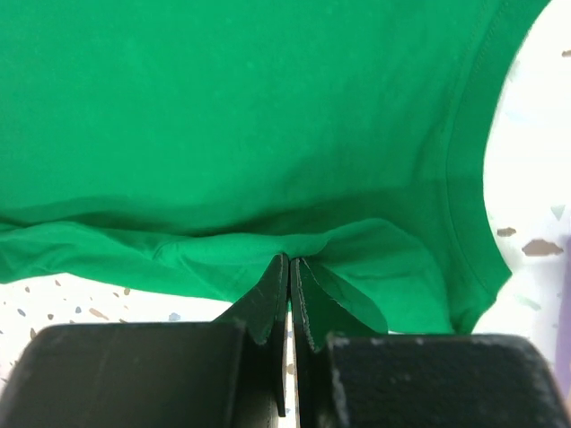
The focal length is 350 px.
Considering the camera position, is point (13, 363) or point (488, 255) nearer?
point (488, 255)

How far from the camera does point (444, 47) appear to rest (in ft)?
0.643

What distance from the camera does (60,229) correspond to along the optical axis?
0.351 m

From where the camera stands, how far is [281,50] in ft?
0.751

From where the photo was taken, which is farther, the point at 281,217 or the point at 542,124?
the point at 281,217

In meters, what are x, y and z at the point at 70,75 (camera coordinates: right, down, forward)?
(-0.181, -0.116, 0.300)

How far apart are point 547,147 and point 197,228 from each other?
25.5 centimetres

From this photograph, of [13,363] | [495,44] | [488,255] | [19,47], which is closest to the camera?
[495,44]

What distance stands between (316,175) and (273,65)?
7.9 centimetres

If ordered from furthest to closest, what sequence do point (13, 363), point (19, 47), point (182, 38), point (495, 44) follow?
point (13, 363)
point (19, 47)
point (182, 38)
point (495, 44)

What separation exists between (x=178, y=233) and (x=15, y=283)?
29.6 cm

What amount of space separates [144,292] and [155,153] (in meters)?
0.155

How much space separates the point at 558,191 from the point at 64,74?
376 millimetres

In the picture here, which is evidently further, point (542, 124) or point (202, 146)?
point (202, 146)

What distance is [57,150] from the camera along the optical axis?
337 mm

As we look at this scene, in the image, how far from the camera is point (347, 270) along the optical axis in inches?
10.06

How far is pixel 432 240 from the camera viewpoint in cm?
23.6

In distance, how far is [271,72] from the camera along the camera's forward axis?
0.775 ft

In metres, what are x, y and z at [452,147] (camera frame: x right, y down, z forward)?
(0.102, -0.040, 0.212)

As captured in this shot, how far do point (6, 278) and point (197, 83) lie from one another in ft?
1.156

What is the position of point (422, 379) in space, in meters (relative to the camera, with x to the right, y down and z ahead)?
(0.012, 0.014, 0.030)

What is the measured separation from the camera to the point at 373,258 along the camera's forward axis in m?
0.249

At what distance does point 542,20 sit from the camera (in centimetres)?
17.7
